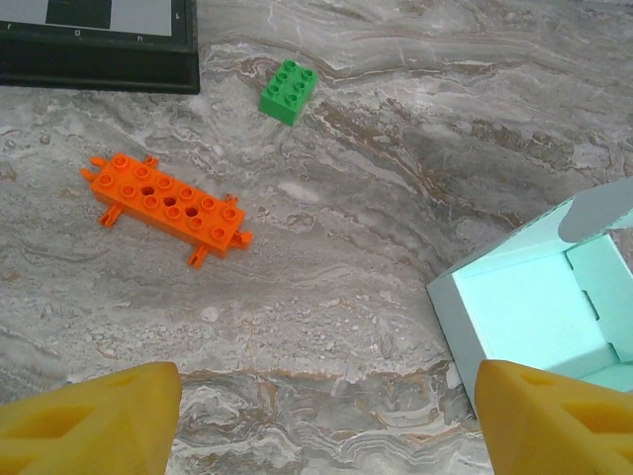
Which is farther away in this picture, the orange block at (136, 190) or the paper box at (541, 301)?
That's the paper box.
